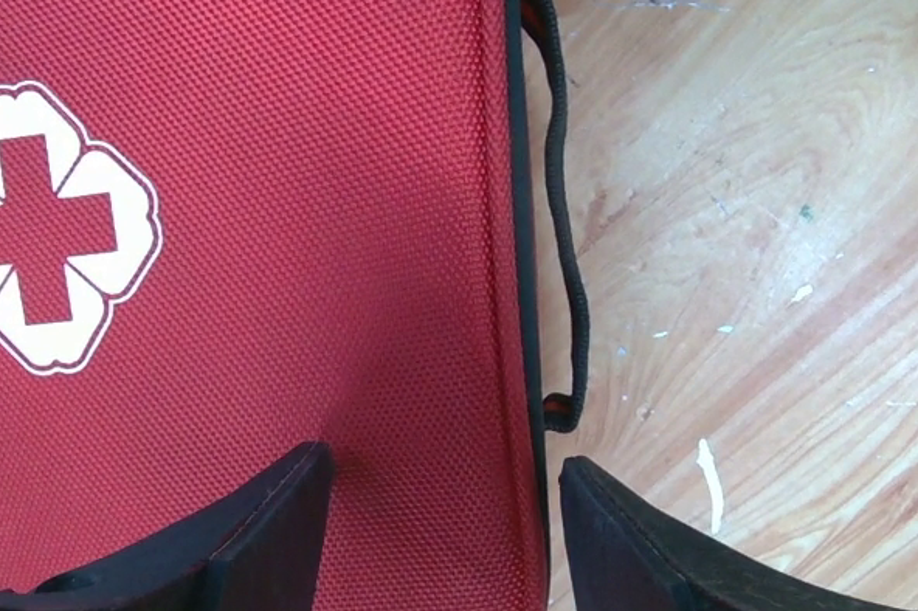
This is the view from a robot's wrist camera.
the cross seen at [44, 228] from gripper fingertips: 4.2in
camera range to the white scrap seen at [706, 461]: 9.1in
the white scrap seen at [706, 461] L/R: right
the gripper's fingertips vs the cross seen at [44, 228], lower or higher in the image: lower
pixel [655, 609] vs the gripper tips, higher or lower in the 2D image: lower
